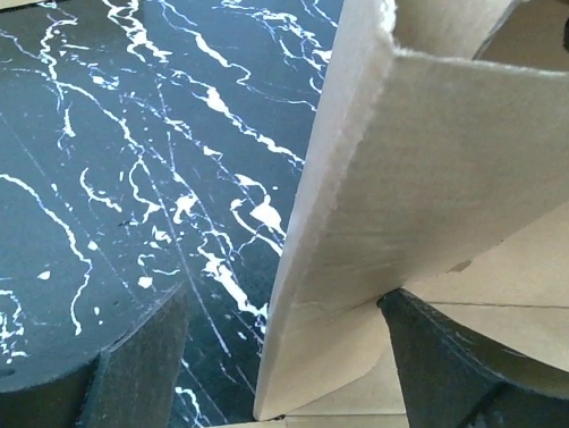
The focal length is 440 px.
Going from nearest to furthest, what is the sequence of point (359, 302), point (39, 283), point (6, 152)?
point (359, 302) < point (39, 283) < point (6, 152)

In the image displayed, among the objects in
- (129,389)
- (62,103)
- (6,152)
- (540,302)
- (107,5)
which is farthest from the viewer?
(107,5)

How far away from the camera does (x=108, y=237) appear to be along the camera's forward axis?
240 millimetres

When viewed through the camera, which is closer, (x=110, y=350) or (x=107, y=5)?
(x=110, y=350)

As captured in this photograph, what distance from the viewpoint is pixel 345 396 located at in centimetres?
20.2

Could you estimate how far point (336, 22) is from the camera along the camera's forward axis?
0.43 meters

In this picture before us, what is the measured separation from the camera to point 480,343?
3.56 inches

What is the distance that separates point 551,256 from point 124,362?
20.1 centimetres

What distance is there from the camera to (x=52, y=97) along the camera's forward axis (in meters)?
0.30

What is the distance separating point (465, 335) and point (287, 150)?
22.5cm

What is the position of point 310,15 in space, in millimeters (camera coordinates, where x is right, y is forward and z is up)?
(25, 430, 191)

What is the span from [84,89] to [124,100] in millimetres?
29

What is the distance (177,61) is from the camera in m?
0.35

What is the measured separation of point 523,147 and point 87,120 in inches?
11.11

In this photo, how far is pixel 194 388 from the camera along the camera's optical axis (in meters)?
0.20

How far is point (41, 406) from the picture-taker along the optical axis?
0.06 m

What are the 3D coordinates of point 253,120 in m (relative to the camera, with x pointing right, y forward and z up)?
(-0.022, 0.319, 0.066)

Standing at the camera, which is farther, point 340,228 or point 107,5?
point 107,5

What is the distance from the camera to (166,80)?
1.094ft

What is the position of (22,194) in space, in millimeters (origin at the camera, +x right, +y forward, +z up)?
(-147, 249, 11)

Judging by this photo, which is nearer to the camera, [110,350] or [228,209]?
[110,350]

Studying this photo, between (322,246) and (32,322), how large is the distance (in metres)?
0.17

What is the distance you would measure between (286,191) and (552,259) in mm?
152
